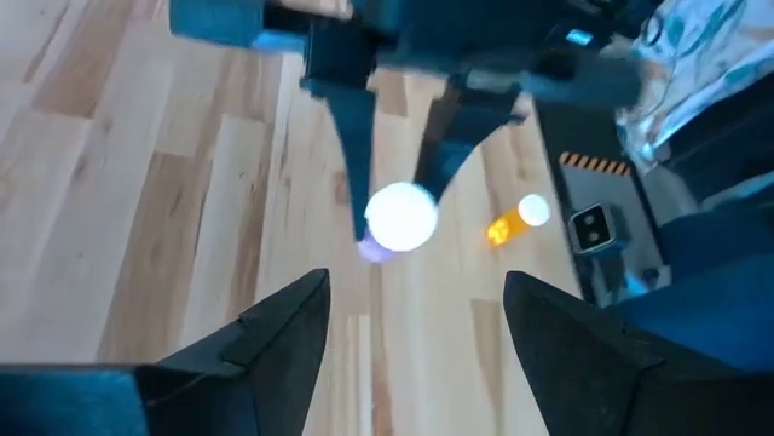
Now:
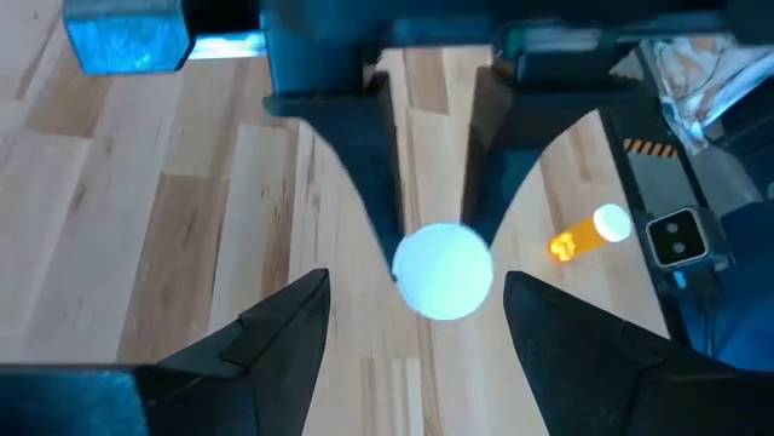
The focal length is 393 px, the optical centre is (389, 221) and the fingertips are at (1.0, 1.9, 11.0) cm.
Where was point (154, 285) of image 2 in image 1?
[145, 245]
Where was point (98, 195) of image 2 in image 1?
[97, 168]
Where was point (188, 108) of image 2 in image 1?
[178, 98]
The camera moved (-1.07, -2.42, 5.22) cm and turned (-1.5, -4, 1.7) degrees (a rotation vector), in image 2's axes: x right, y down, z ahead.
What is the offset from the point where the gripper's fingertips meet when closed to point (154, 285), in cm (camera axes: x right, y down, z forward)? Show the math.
Match in image 1: (145, 245)
Lens distortion: small
Without the rotation = (145, 245) rotated by (1.5, 4, -1.7) degrees = (182, 240)
Shift in y = 240 - 285 = -45 px
Pixels from centre = 240 - 221 = 19 px
Depth = (focal length · move down - pixels from centre · move ahead) / shift = (393 · (-2.42) - 19 · 5.22) / (-45) = (-951.06 - 99.18) / (-45) = -1050.24 / (-45) = 23.3 cm
Right of the camera ≈ -14.1 cm
Down from the camera ≈ 3.8 cm
Offset = (right, down, depth) - fingertips = (-14.1, 3.8, 23.3) - (1.0, 1.9, 11.0) = (-15.1, 1.9, 12.3) cm
If I closed now, would that point be between the fingertips? no
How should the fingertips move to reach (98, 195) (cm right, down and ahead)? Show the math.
Match in image 1: (97, 168)
Lens distortion: small
Without the rotation = (97, 168) rotated by (1.5, 4, -1.7) degrees = (135, 168)
Shift in x = 135 - 98 = 37 px
Pixels from centre = 135 - 389 = -254 px
Depth = (focal length · move right - pixels from centre · move ahead) / shift = (393 · (-1.07) - (-254) · 5.22) / 37 = (-420.51 - (-1325.88)) / 37 = 905.37 / 37 = 24.5 cm
Right of the camera ≈ -18.4 cm
Down from the camera ≈ -1.6 cm
Offset = (right, down, depth) - fingertips = (-18.4, -1.6, 24.5) - (1.0, 1.9, 11.0) = (-19.4, -3.5, 13.5) cm
If I closed now, would that point be between the fingertips? no
